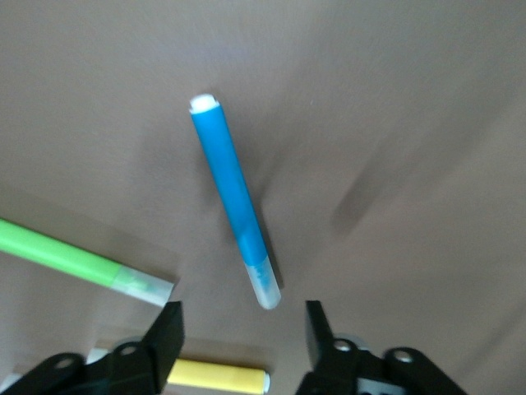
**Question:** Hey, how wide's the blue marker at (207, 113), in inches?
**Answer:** 0.6 inches

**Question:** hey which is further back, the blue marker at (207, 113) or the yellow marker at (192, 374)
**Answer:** the yellow marker

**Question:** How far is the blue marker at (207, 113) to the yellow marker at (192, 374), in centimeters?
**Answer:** 18.5 centimeters

